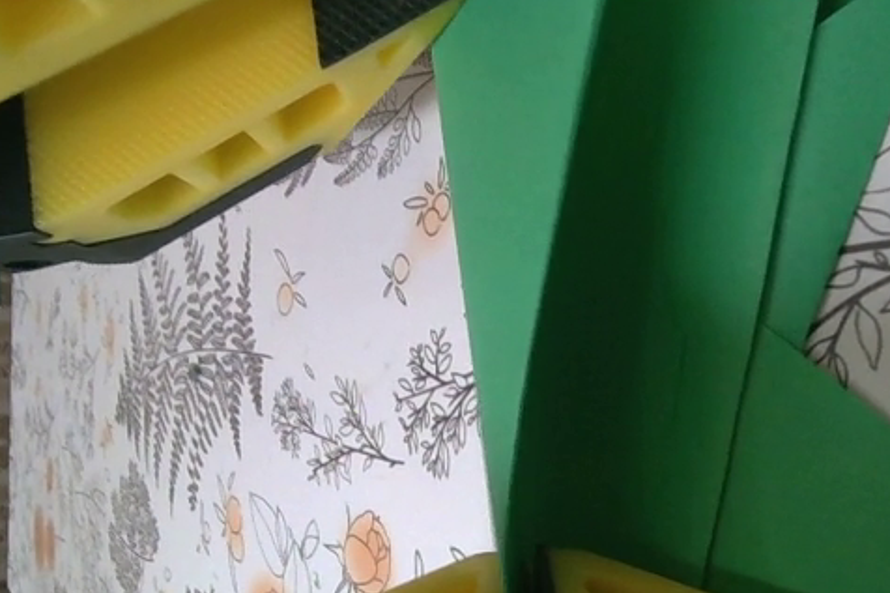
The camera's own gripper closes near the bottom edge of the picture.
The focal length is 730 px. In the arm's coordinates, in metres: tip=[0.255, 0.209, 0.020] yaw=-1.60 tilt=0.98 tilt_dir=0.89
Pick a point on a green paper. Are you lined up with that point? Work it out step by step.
Green paper: pixel (668, 231)
Spot straight below the gripper: (589, 567)
Offset right in the picture: about 0.018 m
Offset up in the picture: about 0.043 m
Picture right, in the arm's axes = (cos(yaw), sin(yaw)) = (cos(-1.60), sin(-1.60)) = (-0.029, -1.000)
Picture up, in the arm's axes = (-sin(yaw), cos(yaw)) = (1.000, -0.029)
Move = offset right * picture right + offset up * picture up = 0.018 * (-0.029, -1.000) + 0.043 * (1.000, -0.029) = (0.042, -0.019) m
Goal = tip + move = (0.255, 0.209) + (0.042, -0.019) = (0.297, 0.190) m
Length of the move = sqrt(0.042^2 + (-0.019)^2) = 0.046 m
Lined up (within 0.02 m)? 0.046 >= 0.02, so no
